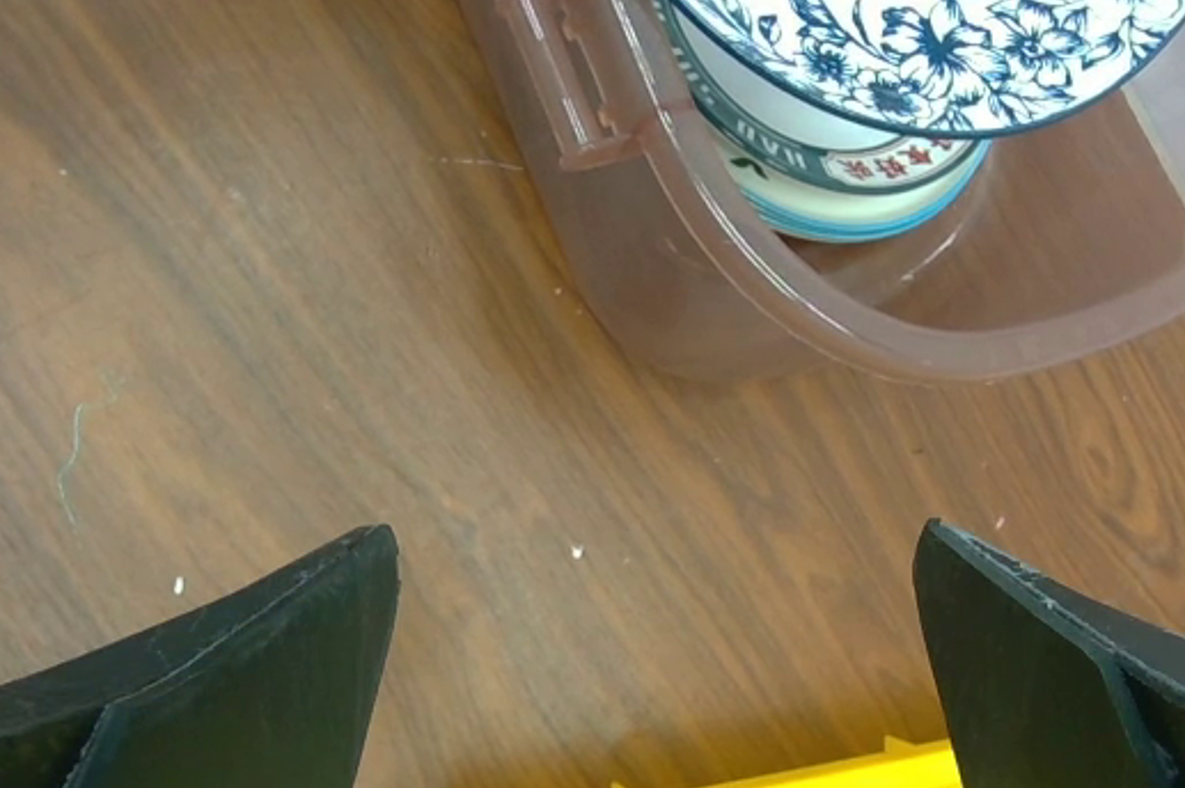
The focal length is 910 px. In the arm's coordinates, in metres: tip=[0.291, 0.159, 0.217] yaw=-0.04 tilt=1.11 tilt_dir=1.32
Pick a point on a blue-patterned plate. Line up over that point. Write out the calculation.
Blue-patterned plate: at (922, 3)
Spot straight below the gripper: (445, 579)
Error right in the image ≈ 0.094 m
Error up in the image ≈ 0.153 m
Image right, in the arm's axes = (cos(yaw), sin(yaw)) = (cos(-0.04), sin(-0.04)) = (0.999, -0.040)
Image up, in the arm's axes = (-sin(yaw), cos(yaw)) = (0.040, 0.999)
Move = error right * image right + error up * image up = 0.094 * (0.999, -0.040) + 0.153 * (0.040, 0.999) = (0.100, 0.149) m
Goal = tip + move = (0.291, 0.159) + (0.100, 0.149) = (0.391, 0.308) m
Distance to move = sqrt(0.100^2 + 0.149^2) = 0.179 m
Already lined up (within 0.02 m)? 0.179 >= 0.02, so no
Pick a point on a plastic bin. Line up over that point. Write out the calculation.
Plastic bin: at (1105, 221)
Spot straight below the gripper: (445, 579)
Error right in the image ≈ 0.345 m
Error up in the image ≈ 0.199 m
Image right, in the arm's axes = (cos(yaw), sin(yaw)) = (cos(-0.04), sin(-0.04)) = (0.999, -0.040)
Image up, in the arm's axes = (-sin(yaw), cos(yaw)) = (0.040, 0.999)
Move = error right * image right + error up * image up = 0.345 * (0.999, -0.040) + 0.199 * (0.040, 0.999) = (0.353, 0.185) m
Goal = tip + move = (0.291, 0.159) + (0.353, 0.185) = (0.644, 0.344) m
Distance to move = sqrt(0.353^2 + 0.185^2) = 0.399 m
Already lined up (within 0.02 m)? 0.399 >= 0.02, so no
